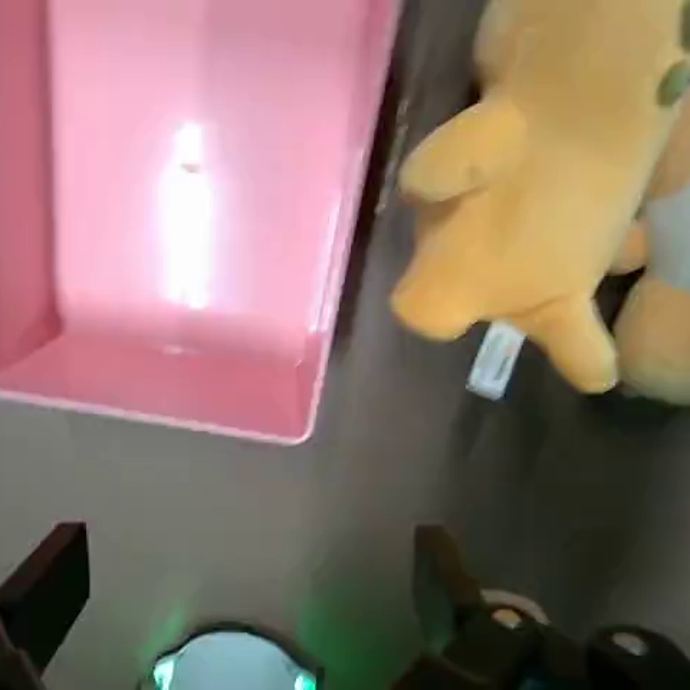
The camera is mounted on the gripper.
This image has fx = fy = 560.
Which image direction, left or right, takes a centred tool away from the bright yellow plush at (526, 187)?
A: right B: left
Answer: B
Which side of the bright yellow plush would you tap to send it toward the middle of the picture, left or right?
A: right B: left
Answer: A
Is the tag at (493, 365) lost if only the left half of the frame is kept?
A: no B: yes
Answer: B
